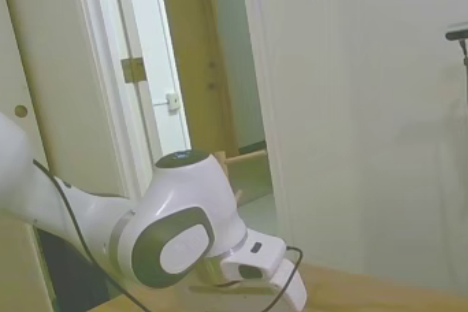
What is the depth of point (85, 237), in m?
0.664
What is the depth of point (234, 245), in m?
0.700
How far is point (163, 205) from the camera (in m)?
0.628
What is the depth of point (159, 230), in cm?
60.7
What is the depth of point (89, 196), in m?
0.675
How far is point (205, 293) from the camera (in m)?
0.776
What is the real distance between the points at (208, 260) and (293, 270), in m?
0.116
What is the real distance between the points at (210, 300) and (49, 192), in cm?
27.6
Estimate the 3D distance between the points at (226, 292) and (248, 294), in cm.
3.5
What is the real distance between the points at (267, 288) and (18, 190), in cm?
34.4
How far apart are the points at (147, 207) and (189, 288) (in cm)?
20.1
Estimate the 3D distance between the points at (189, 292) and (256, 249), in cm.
14.6
